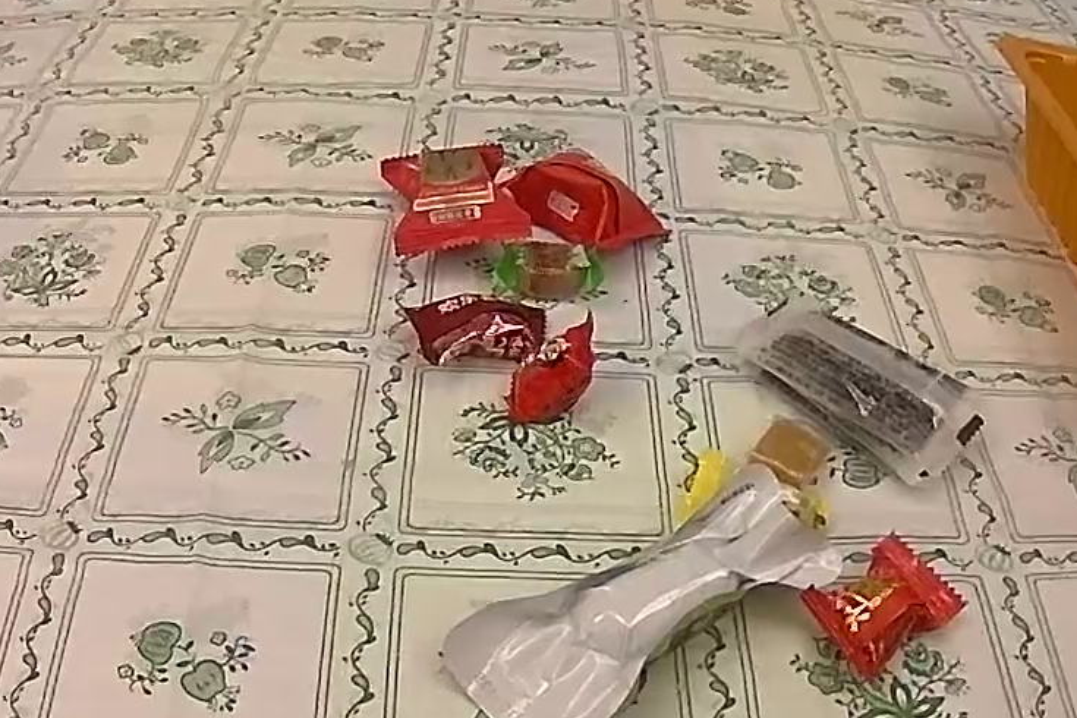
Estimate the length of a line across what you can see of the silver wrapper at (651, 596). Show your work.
True span ≈ 10.9 cm
Edge pixels: (484, 712), (796, 498)
Apparent span = √((796 - 484)² + (712 - 498)²) = 378 px
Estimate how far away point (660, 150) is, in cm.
48.2
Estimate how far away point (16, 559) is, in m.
0.29
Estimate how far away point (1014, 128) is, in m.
0.55
